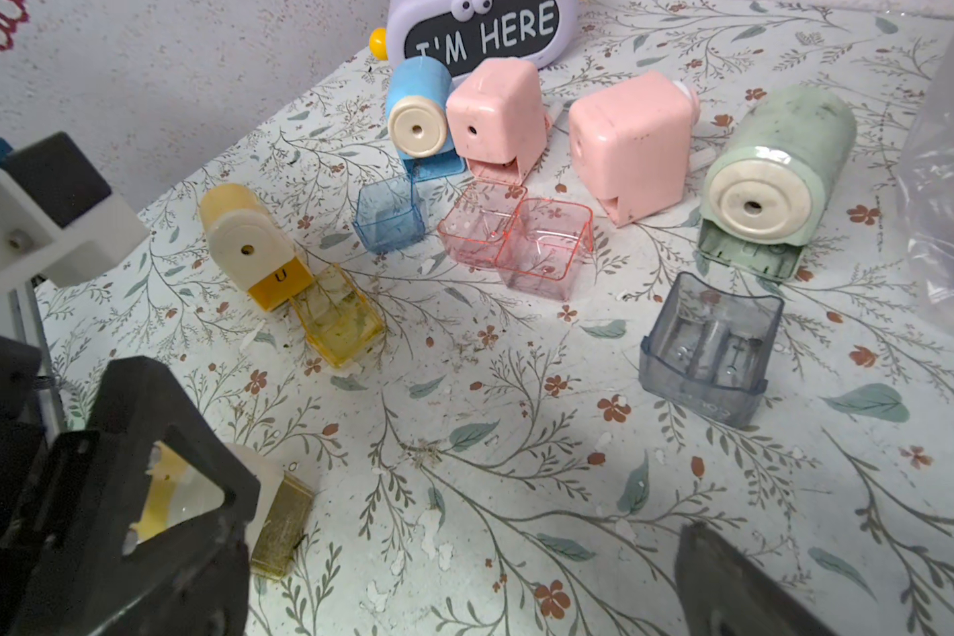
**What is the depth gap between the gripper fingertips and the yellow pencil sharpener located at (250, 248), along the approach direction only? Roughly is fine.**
Approx. 0.25 metres.

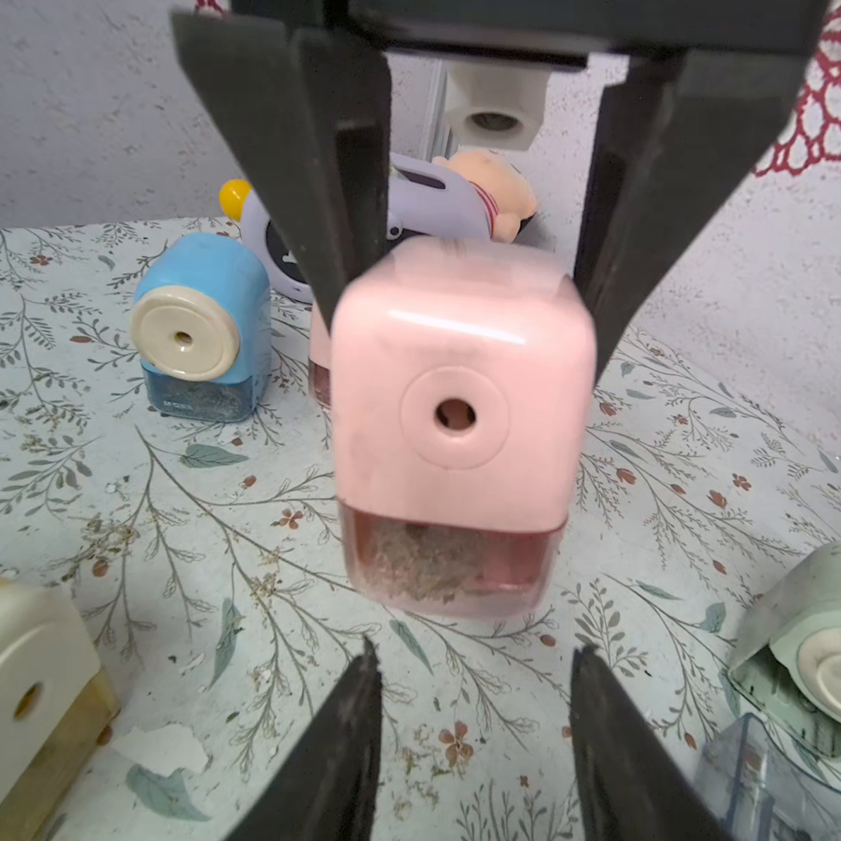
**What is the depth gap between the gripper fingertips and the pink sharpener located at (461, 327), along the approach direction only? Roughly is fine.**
Approx. 0.02 metres.

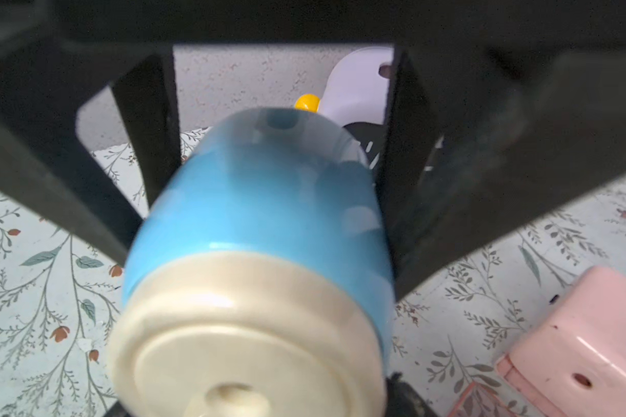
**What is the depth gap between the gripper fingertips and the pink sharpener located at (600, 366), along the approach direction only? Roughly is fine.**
Approx. 0.05 metres.

